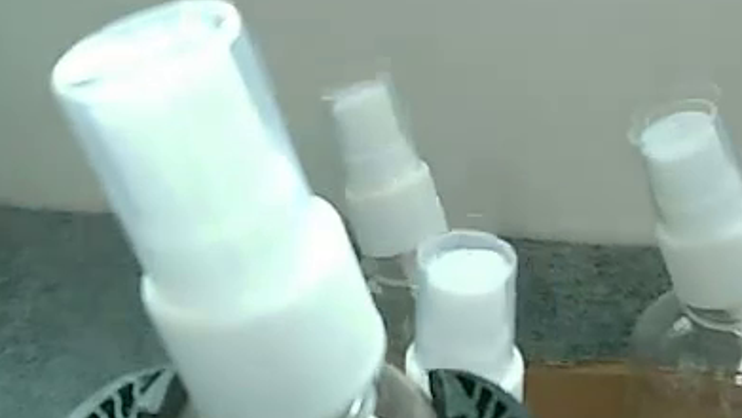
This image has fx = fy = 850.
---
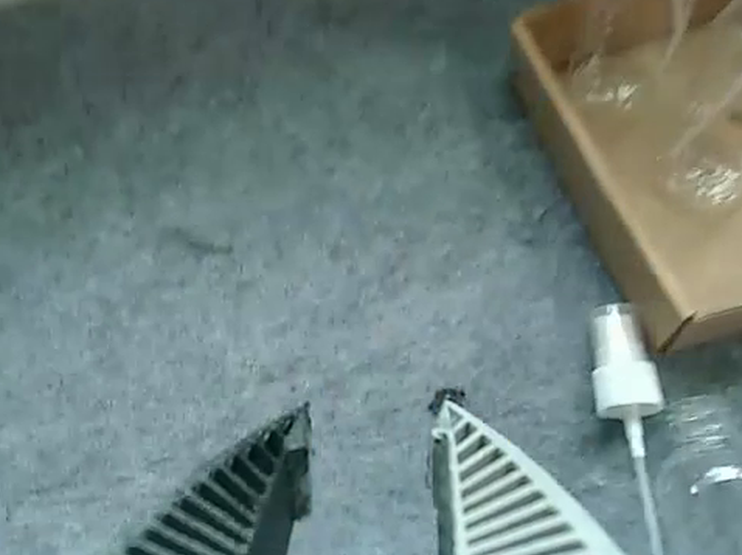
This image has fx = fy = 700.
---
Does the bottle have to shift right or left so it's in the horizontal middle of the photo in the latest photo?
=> left
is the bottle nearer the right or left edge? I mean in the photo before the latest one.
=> right
